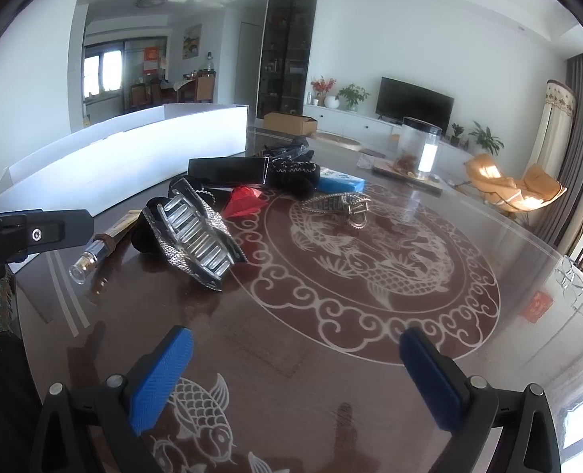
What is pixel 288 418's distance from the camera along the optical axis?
0.110 meters

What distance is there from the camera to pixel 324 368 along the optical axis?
0.139 m

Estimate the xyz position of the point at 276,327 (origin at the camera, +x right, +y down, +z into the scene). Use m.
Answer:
(-0.011, 0.063, 0.163)

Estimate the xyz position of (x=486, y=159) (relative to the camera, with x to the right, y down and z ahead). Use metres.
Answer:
(1.678, -0.711, 1.553)

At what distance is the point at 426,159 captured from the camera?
0.396 m

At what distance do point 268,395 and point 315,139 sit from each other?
287.7cm

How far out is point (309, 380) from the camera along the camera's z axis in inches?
5.19

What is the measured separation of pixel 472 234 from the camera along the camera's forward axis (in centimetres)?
31.1

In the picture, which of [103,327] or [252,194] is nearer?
[103,327]

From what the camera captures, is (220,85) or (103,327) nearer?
(103,327)

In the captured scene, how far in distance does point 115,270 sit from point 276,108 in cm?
368.3

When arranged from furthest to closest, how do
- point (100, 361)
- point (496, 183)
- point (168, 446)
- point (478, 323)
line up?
1. point (496, 183)
2. point (478, 323)
3. point (100, 361)
4. point (168, 446)

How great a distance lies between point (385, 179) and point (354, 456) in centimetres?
44.0

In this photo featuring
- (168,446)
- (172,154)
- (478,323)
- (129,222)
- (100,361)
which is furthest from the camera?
(172,154)

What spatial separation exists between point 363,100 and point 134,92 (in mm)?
4189

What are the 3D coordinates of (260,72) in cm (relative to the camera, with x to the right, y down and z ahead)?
(-48.4, -255.1, 315.5)

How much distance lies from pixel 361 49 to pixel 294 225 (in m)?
3.233

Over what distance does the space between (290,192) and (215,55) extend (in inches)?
180.09

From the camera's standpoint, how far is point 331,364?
141mm

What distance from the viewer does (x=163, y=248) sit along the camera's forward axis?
0.525ft

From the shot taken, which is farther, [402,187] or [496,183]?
[496,183]

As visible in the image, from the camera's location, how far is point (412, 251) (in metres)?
0.252

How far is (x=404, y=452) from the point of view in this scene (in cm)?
8.9
